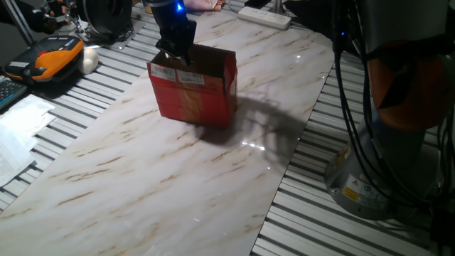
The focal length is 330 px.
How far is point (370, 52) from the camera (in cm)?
50.6
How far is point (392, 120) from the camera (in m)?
0.513
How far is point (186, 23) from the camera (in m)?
0.783
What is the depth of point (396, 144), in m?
0.547
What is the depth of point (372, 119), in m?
0.554
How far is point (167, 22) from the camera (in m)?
0.724
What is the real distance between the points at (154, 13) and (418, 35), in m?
0.519
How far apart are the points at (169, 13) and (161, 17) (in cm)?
2.3
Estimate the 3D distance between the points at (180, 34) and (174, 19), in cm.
6.0
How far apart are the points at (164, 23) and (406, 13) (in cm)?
48.0
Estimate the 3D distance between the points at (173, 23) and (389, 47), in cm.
44.9
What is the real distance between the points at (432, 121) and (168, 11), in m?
0.543
